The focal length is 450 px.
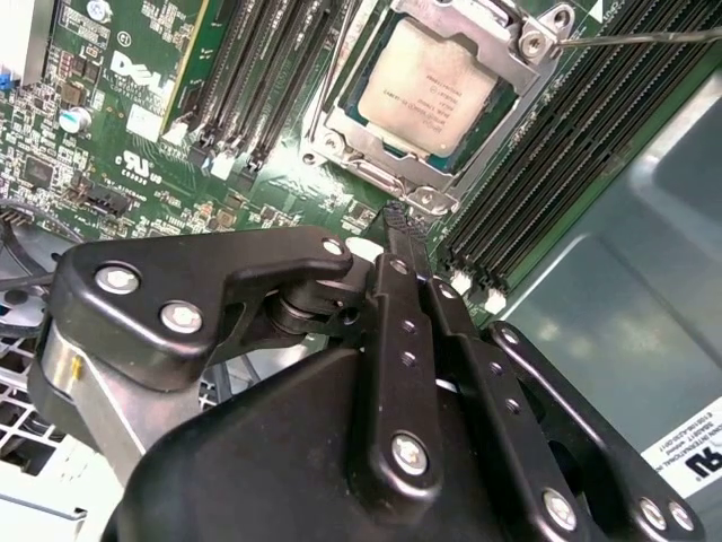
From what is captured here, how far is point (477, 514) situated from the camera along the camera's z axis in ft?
0.222

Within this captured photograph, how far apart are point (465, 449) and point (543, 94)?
149 millimetres

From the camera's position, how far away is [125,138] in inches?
7.43

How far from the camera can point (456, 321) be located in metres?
0.116

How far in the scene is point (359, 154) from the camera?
186 millimetres

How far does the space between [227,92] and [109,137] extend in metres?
0.058

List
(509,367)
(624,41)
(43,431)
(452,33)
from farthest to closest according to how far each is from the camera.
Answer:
(43,431), (452,33), (624,41), (509,367)

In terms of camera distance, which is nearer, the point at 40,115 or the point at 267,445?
the point at 267,445

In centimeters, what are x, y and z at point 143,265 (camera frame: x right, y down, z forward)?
(-3.6, 0.0, 7.5)

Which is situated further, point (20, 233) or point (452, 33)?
point (20, 233)

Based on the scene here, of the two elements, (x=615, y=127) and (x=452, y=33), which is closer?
(x=452, y=33)

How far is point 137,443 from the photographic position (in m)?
0.062

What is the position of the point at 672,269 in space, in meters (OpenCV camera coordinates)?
(0.107, 0.000, 0.151)

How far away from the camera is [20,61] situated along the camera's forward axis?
16.7 cm

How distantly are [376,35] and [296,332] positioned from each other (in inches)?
4.63

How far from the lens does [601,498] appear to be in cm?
8.6

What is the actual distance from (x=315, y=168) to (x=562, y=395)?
13.3 cm

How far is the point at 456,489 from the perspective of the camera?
7.0cm

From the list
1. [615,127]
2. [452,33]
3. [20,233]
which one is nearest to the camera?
[452,33]

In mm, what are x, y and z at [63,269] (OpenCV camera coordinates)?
(-44, 0, 67)

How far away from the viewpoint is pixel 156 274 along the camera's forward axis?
0.245 feet

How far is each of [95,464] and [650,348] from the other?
208mm

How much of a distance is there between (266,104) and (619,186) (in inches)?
5.98
